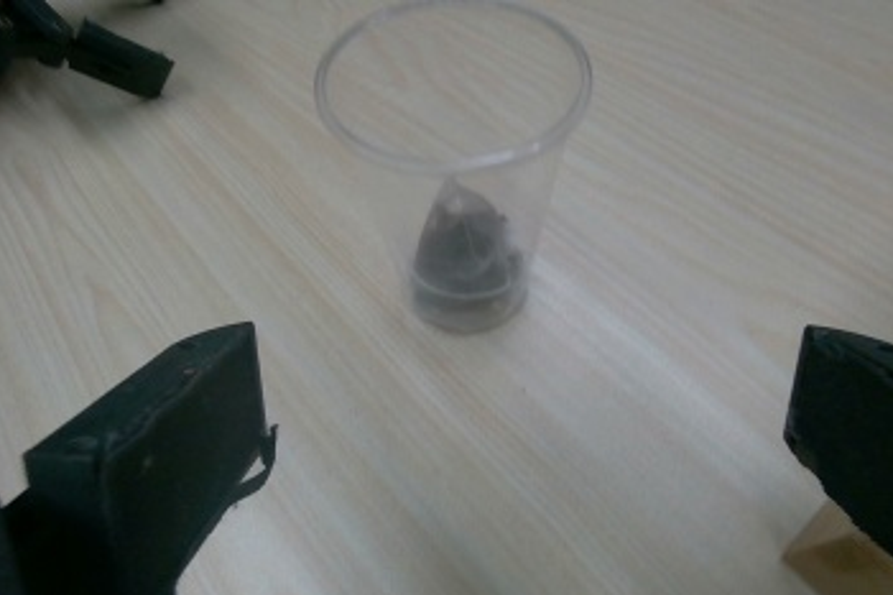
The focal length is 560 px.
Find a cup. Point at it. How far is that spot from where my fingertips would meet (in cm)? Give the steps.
Where the fingertips would meet: pixel (517, 338), depth ≈ 11.2 cm
Cup: pixel (452, 77), depth ≈ 17.9 cm
Ahead = object depth - fingertip depth = 17.9 - 11.2 = 6.7 cm
Right of the fingertips ≈ -1.6 cm
Down from the fingertips ≈ -8.0 cm
Straight-line distance = sqrt(ahead^2 + right^2 + down^2) = sqrt(6.7^2 + (-1.6)^2 + (-8.0)^2) = 10.6 cm
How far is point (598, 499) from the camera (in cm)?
17.5
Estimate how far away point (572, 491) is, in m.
0.177
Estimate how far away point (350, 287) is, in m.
0.220
